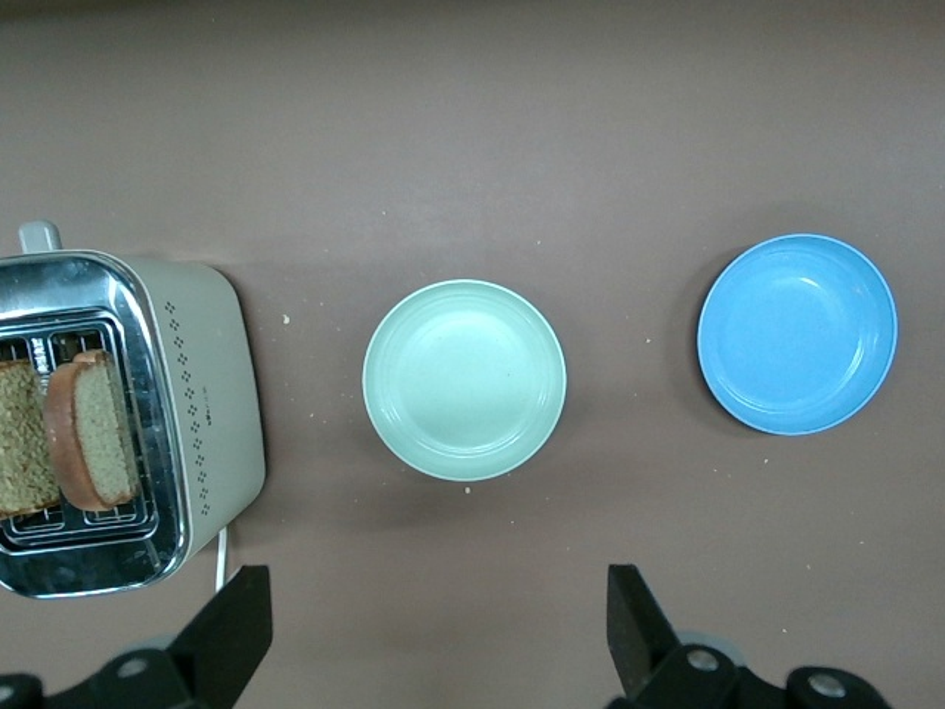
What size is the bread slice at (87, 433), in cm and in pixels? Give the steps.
Actual span ≈ 10.4 cm
Edges: (74, 358), (102, 510)
Span in pixels = √((102 − 74)² + (510 − 358)²) = 155 px
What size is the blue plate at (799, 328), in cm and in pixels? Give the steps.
Actual span ≈ 19.9 cm
Edges: (724, 407), (869, 262)
Span in pixels = √((869 − 724)² + (407 − 262)²) = 205 px
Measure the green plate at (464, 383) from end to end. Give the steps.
Actual span ≈ 19.8 cm
Edges: (363, 381), (564, 381)
Span in pixels = 564 − 363 = 201 px
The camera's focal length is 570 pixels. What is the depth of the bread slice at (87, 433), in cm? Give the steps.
Distance from the camera = focal length × actual span ÷ span in pixels = 570 × 10.4 ÷ 155 = 38.2 cm
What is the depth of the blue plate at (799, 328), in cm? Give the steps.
Distance from the camera = focal length × actual span ÷ span in pixels = 570 × 19.9 ÷ 205 = 55.3 cm
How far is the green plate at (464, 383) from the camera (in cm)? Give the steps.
Distance from the camera = focal length × actual span ÷ span in pixels = 570 × 19.8 ÷ 201 = 56.1 cm
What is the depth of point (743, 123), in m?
0.56
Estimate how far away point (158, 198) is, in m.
0.56
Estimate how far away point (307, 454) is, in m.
0.59
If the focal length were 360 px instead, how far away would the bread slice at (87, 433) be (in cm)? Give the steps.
Distance from the camera = focal length × actual span ÷ span in pixels = 360 × 10.4 ÷ 155 = 24.2 cm
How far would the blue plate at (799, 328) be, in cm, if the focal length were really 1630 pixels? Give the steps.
Distance from the camera = focal length × actual span ÷ span in pixels = 1630 × 19.9 ÷ 205 = 158.2 cm
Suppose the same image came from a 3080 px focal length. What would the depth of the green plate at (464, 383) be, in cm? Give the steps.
Distance from the camera = focal length × actual span ÷ span in pixels = 3080 × 19.8 ÷ 201 = 303.4 cm
